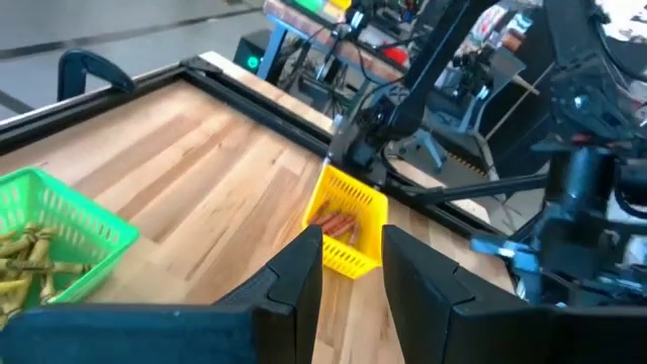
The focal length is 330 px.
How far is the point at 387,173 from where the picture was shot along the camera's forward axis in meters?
0.661

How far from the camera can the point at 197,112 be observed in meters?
0.551

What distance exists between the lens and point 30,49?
6.000ft

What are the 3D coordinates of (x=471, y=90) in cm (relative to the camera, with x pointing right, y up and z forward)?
(71.0, 45.7, 158.3)

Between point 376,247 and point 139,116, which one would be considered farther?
point 139,116

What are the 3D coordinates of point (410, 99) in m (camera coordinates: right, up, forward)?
(0.141, 0.140, 0.538)

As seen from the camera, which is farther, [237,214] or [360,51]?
[360,51]

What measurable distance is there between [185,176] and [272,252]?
154 millimetres

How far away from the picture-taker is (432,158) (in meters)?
3.329

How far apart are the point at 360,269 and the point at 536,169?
147.36 inches

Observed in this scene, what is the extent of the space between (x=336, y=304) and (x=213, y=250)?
0.516ft

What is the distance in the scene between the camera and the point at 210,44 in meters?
3.025

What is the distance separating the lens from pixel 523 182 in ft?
1.918

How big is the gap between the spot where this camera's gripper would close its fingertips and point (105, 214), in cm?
25.8

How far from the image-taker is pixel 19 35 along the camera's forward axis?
1861 mm

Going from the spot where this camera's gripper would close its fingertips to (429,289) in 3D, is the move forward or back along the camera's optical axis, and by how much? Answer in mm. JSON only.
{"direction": "back", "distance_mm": 41}

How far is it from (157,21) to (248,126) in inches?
117.29

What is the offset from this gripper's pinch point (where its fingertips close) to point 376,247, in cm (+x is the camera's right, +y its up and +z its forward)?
(5.8, -6.5, 33.0)

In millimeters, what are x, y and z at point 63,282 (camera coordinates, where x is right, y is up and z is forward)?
(-218, -81, 268)

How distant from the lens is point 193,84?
1.997 feet

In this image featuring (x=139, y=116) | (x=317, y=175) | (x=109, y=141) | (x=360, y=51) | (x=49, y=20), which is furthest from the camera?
(x=49, y=20)

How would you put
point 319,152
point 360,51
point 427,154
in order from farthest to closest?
point 427,154, point 360,51, point 319,152

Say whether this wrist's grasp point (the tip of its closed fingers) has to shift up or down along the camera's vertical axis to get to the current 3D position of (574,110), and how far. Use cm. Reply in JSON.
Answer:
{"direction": "up", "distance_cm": 9.5}

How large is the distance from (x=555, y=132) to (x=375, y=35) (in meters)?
1.593

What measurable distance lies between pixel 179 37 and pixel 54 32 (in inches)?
37.85

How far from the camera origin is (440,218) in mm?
652

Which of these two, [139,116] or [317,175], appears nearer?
[139,116]
